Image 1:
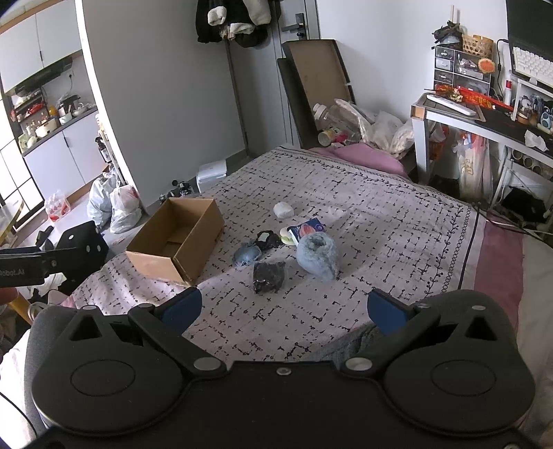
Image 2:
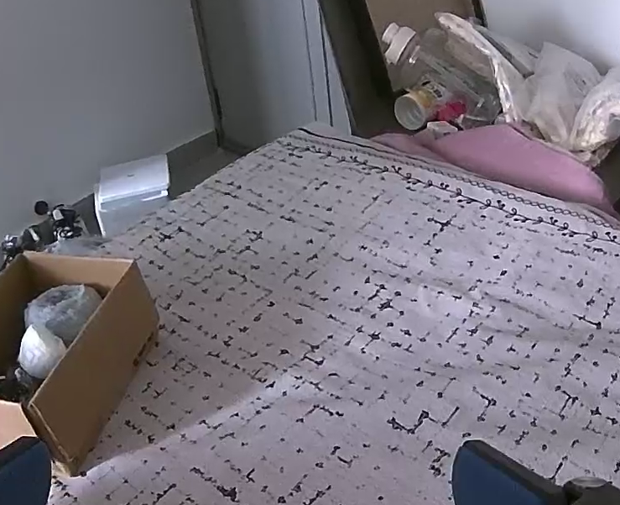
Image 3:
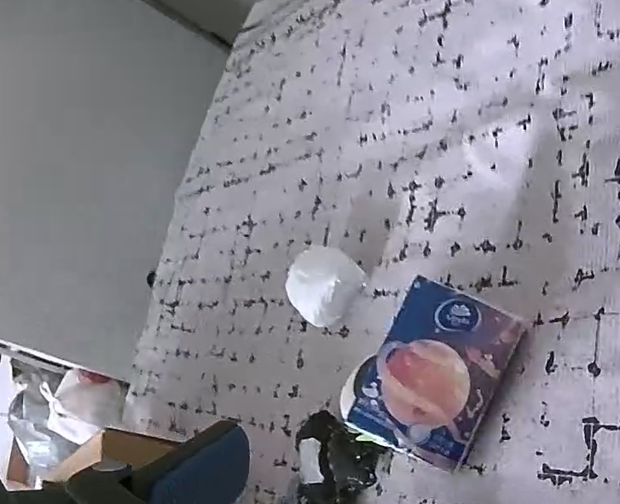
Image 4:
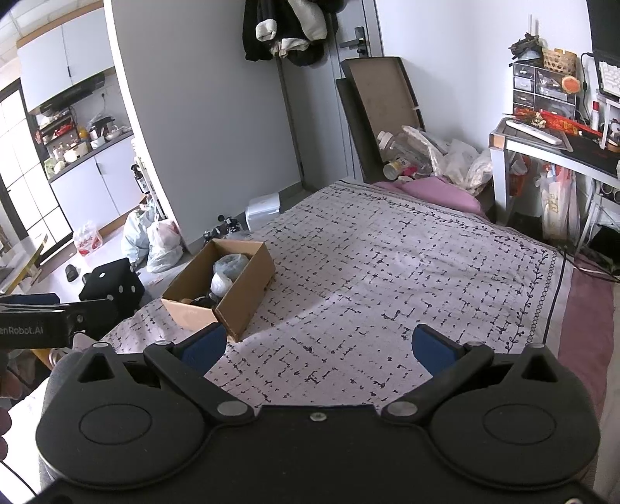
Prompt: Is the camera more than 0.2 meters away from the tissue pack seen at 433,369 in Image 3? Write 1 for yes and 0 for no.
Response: 1

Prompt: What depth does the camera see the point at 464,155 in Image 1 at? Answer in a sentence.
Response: The point at 464,155 in Image 1 sits 0.784 meters from the camera.

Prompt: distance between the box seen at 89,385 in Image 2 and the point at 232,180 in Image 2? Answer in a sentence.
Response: In the real scene, the box seen at 89,385 in Image 2 and the point at 232,180 in Image 2 are separated by 0.423 meters, point to point.

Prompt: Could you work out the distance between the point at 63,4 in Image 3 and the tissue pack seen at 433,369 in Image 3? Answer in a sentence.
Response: The distance from the point at 63,4 in Image 3 to the tissue pack seen at 433,369 in Image 3 is 1.519 meters.

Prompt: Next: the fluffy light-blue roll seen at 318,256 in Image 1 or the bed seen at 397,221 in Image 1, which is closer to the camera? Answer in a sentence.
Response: Looking at the fluffy light-blue roll seen at 318,256 in Image 1 and the bed seen at 397,221 in Image 1, what sits nearer the lens is the fluffy light-blue roll.

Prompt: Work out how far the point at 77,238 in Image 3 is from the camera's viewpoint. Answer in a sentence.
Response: The point at 77,238 in Image 3 is at a depth of 1.460 meters.

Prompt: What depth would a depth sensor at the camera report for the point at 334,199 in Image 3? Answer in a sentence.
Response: The estimated depth of the point at 334,199 in Image 3 from the camera is 0.432 meters.

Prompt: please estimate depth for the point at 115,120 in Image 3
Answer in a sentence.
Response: By my estimate, the point at 115,120 in Image 3 is 1.527 meters from the camera.

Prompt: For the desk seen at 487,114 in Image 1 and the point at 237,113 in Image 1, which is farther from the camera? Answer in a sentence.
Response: Of the desk seen at 487,114 in Image 1 and the point at 237,113 in Image 1, the more distant from the viewpoint is the point at 237,113 in Image 1.

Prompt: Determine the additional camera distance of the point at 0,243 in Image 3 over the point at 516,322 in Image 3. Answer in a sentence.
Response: The camera's distance to the point at 0,243 in Image 3 is greater than its distance to the point at 516,322 in Image 3 by 1.091 meters.

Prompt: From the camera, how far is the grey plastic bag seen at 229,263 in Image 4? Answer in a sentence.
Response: From where the picture was taken, the grey plastic bag seen at 229,263 in Image 4 is about 0.596 meters away.

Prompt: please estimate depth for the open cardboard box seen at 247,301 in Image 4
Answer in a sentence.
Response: Seen from the camera, the open cardboard box seen at 247,301 in Image 4 lies at a depth of 0.542 meters.

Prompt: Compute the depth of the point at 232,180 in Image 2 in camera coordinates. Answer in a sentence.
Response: The point at 232,180 in Image 2 is at a depth of 0.865 meters.

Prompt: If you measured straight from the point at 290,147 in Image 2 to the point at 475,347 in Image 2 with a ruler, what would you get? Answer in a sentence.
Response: The direct distance between the point at 290,147 in Image 2 and the point at 475,347 in Image 2 works out to 0.476 meters.

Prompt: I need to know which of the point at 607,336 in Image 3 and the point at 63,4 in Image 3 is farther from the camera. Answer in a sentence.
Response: Between the point at 607,336 in Image 3 and the point at 63,4 in Image 3, the object deeper in the scene is the point at 63,4 in Image 3.

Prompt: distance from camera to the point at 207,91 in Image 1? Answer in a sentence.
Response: From the lens, the point at 207,91 in Image 1 is about 1.524 meters away.

